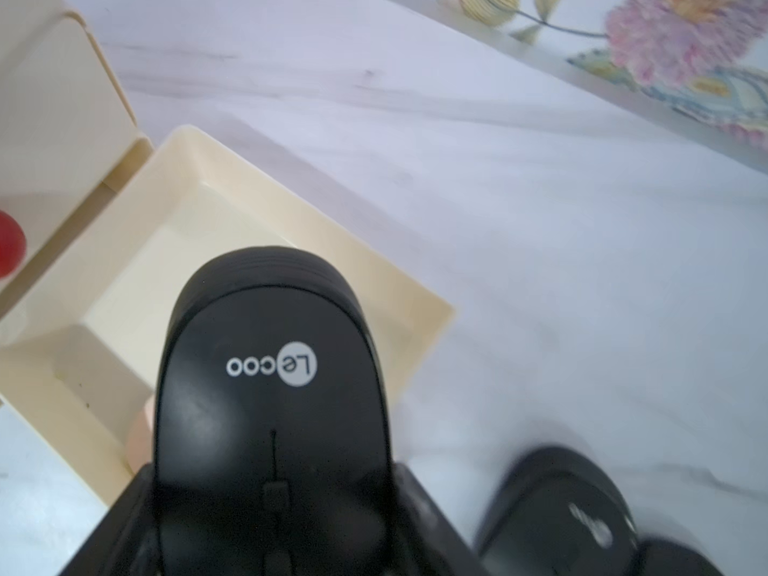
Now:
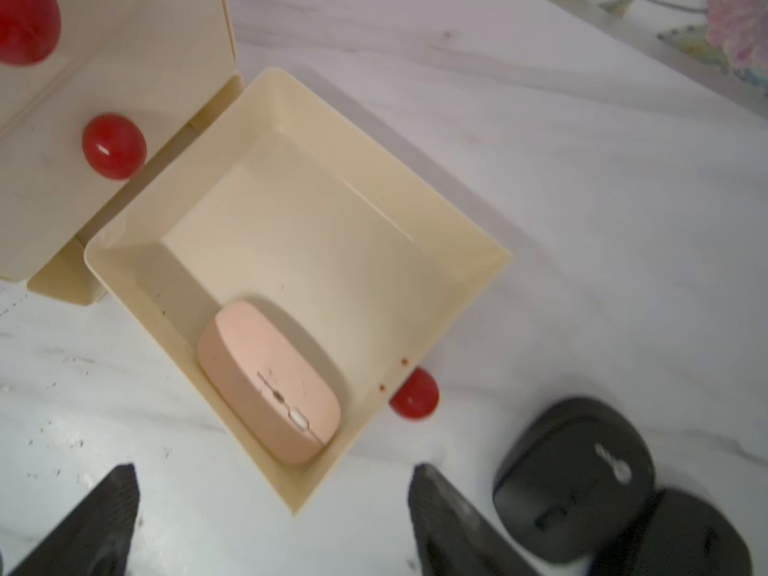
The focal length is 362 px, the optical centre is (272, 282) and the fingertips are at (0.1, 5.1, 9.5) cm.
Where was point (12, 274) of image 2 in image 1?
out of view
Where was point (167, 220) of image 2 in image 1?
[84, 298]
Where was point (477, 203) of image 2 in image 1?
[417, 242]
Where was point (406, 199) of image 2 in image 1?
[343, 253]
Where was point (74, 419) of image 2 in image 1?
out of view
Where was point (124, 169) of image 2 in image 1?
[2, 265]
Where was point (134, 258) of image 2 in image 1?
[49, 346]
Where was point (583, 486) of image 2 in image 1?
[564, 557]
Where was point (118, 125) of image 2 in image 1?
out of view
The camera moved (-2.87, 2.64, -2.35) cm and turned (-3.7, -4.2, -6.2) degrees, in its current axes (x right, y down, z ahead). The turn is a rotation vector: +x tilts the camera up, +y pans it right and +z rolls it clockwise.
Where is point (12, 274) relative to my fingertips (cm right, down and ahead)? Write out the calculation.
In image 1: out of view, so can't triangulate
Depth ≈ 20.4 cm
Right of the camera = (x − centre x) × depth / focal length = (12 − 272) × 20.4 / 362 = -14.7 cm
Down from the camera = (y − centre y) × depth / focal length = (274 − 282) × 20.4 / 362 = -0.5 cm
Offset = (right, down, depth) − fingertips = (-14.7, -0.5, 20.4) − (0.1, 5.1, 9.5) = (-14.8, -5.6, 10.9) cm
Between the fingers? no
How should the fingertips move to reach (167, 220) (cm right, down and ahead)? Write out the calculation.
In image 1: (84, 298)
Lens distortion: small
Without the rotation = (84, 298) rotated by (3.7, 4.2, 6.2) degrees = (117, 256)
Parallax in x = 117 − 167 = -50 px
Pixels from centre = 117 − 272 = -155 px
Depth = (focal length × move right − pixels from centre × move ahead) / parallax = (362 × (-2.87) − (-155) × (-2.35)) / (-50) = (-1038.94 − 364.25) / (-50) = -1403.19 / (-50) = 28.1 cm
Right of the camera ≈ -8.1 cm
Down from the camera ≈ -4.5 cm
Offset = (right, down, depth) − fingertips = (-8.1, -4.5, 28.1) − (0.1, 5.1, 9.5) = (-8.2, -9.6, 18.6) cm
Between the fingers? no
